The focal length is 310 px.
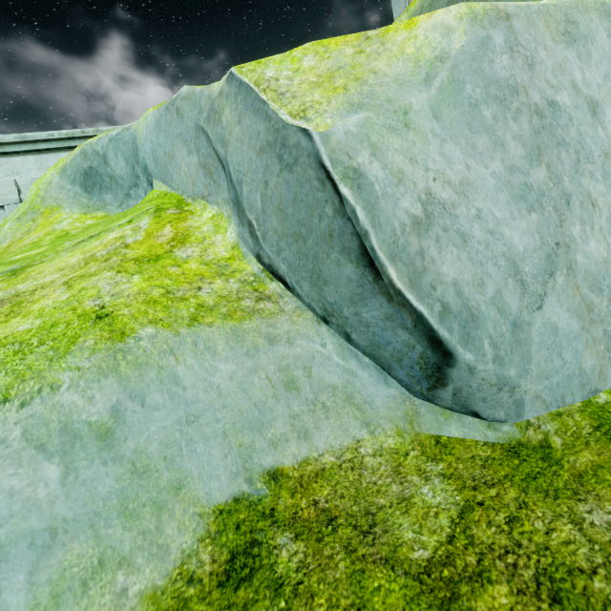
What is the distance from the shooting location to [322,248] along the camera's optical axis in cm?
121

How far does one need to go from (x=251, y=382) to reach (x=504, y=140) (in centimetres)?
133

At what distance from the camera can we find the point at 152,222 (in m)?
1.94

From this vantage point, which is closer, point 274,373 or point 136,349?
point 136,349

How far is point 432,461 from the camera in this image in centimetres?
114

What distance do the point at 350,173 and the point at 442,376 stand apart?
801 millimetres

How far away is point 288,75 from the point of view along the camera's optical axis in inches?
54.8

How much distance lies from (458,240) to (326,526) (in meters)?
1.04

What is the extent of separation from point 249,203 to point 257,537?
1.36 m

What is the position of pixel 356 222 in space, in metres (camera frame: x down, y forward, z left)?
(-0.28, 1.04, -0.17)

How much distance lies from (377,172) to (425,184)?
0.18 metres

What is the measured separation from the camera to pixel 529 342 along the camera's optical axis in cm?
111

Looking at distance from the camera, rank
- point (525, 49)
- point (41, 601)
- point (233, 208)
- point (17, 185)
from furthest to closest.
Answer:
point (17, 185) > point (233, 208) > point (525, 49) > point (41, 601)

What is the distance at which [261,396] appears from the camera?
1.18 meters

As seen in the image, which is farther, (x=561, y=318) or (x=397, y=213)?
(x=561, y=318)

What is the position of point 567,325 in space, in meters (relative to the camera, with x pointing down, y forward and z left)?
(0.07, 1.14, -0.97)

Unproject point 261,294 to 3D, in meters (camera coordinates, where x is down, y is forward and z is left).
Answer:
(-0.05, 1.45, 0.21)

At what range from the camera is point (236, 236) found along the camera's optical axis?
5.84 ft

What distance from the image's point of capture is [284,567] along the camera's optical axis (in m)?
0.87

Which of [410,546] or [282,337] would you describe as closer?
[410,546]

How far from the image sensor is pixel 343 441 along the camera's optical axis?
48.1 inches

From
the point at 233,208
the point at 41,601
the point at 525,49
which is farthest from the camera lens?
the point at 233,208

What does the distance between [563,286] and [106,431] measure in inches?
64.9
